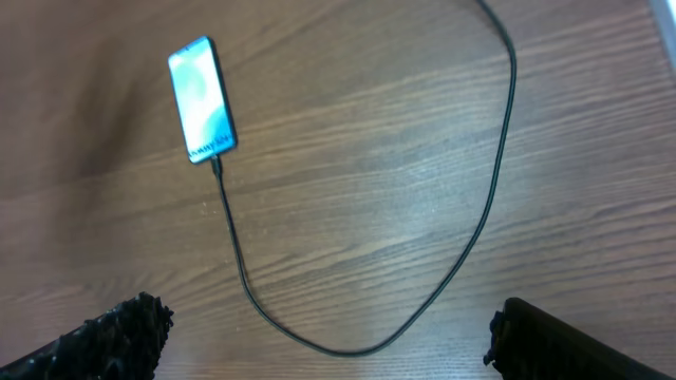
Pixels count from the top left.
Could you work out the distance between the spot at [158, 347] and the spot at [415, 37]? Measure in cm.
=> 36 centimeters
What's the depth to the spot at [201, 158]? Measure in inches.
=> 17 inches
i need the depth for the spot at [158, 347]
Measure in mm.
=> 92 millimeters
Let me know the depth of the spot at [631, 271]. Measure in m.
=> 0.28 meters
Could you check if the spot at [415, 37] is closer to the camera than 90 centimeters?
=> yep
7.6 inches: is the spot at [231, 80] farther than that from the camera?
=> yep
